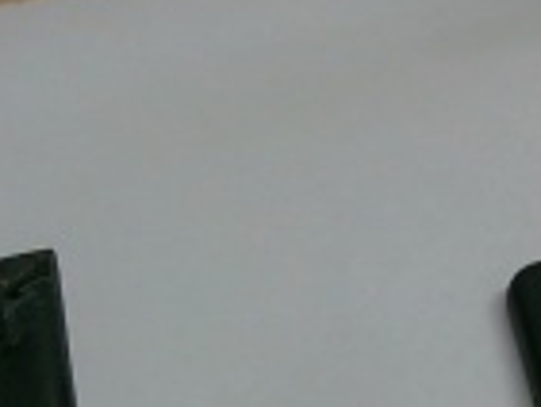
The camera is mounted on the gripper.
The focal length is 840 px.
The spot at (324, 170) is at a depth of 11.0 inches.
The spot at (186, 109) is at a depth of 12.6 inches.
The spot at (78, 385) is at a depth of 8.4 inches.
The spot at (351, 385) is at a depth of 8.0 inches.
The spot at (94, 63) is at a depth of 14.0 inches.
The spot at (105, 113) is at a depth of 12.7 inches.
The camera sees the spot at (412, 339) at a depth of 8.4 inches.
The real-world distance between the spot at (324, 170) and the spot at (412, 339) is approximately 3.2 inches.
